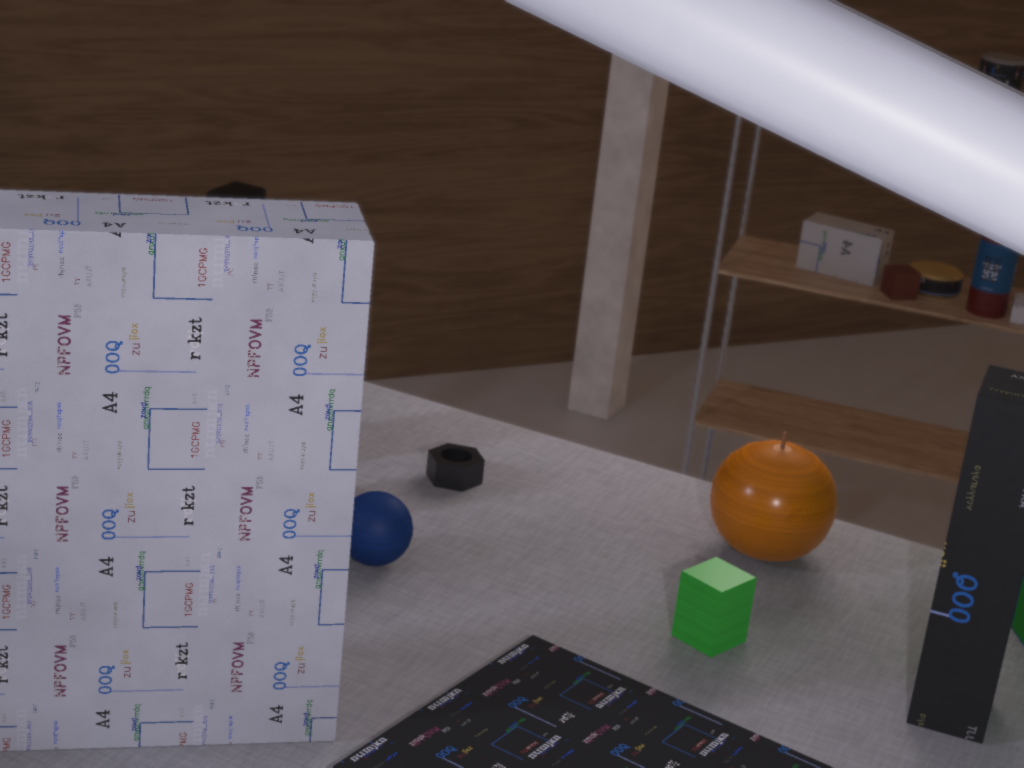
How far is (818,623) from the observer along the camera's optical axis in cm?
104.6

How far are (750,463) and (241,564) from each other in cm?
36.2

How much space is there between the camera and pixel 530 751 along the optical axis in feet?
2.890

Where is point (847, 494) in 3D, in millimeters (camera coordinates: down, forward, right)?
(202, 3377, 615)

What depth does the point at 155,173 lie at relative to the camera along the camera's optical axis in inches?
128.73

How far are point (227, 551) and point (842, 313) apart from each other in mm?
3423

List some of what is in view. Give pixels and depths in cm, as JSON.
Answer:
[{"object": "block", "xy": [713, 606], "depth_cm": 98.9}, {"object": "box", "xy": [977, 569], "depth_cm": 91.5}]

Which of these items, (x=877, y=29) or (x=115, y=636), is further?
(x=115, y=636)

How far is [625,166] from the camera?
11.122 feet

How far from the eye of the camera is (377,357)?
11.901 ft

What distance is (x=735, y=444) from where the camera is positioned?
3535 millimetres

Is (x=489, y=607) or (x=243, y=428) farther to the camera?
(x=489, y=607)

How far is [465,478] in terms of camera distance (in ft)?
3.783

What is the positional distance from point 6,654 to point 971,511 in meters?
0.464

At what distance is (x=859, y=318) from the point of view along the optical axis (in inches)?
164.04

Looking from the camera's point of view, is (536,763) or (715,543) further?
(715,543)

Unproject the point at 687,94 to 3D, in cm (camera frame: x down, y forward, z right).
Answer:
(-58.4, 371.9, 35.4)

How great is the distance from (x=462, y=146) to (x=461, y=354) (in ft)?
1.431
